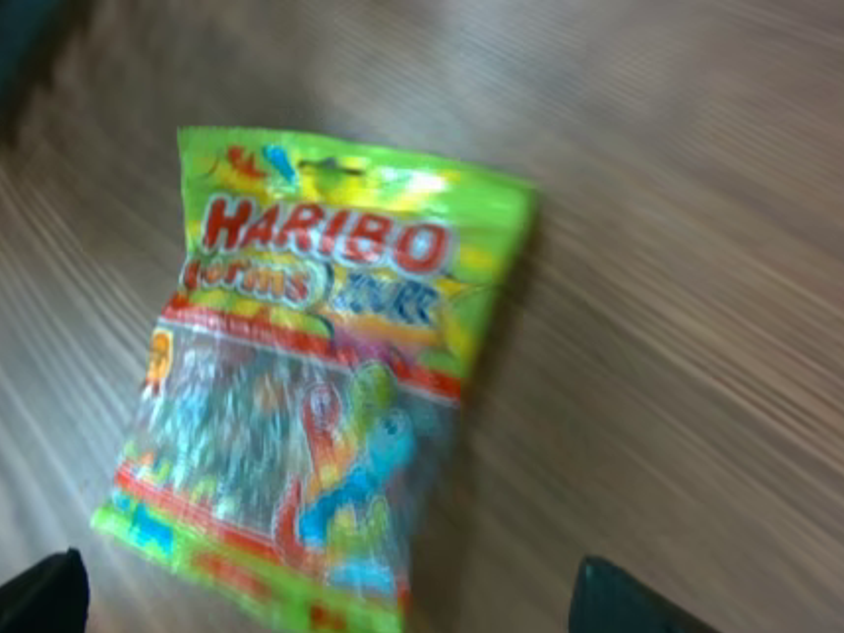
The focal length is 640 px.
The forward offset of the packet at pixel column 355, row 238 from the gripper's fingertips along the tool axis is 15 cm.
